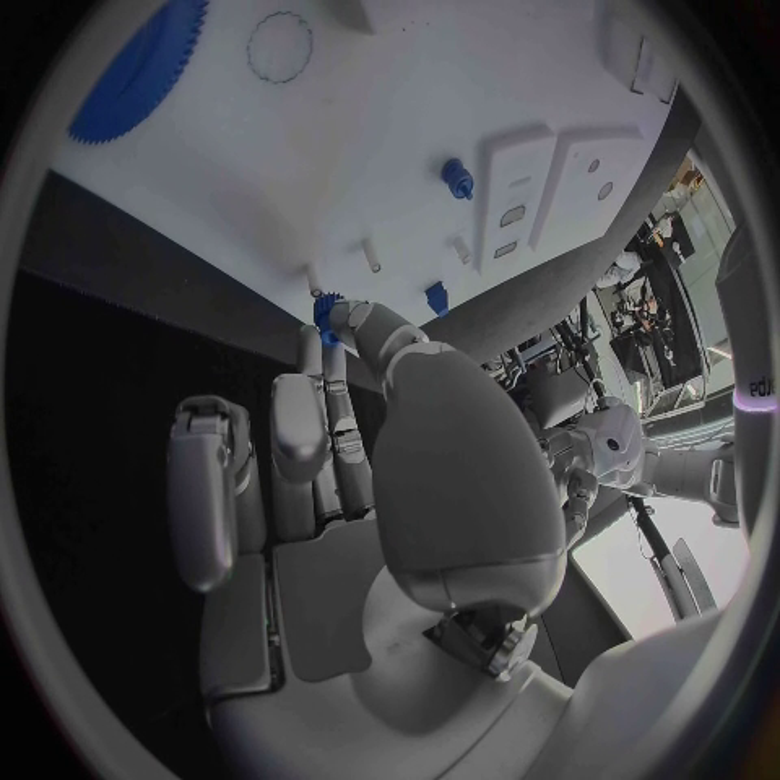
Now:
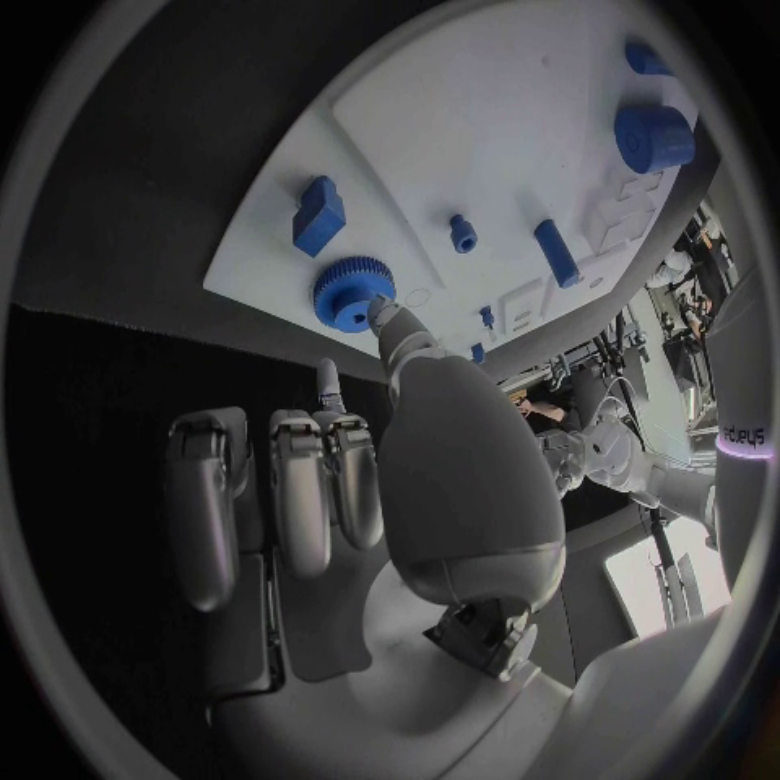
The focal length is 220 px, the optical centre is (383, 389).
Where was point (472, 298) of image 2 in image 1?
[424, 104]
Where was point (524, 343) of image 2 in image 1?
[494, 308]
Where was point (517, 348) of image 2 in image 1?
[486, 316]
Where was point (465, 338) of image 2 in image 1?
[414, 255]
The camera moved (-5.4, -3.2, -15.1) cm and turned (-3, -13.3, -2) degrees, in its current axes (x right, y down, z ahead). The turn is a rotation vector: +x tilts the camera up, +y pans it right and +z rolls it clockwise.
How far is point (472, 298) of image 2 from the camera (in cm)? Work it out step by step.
Match in image 1: (424, 104)
Lens distortion: too large to triangulate
Estimated depth: about 20.6 cm
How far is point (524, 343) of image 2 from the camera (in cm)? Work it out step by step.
Match in image 1: (494, 308)
Lens distortion: too large to triangulate
Estimated depth: about 40.8 cm
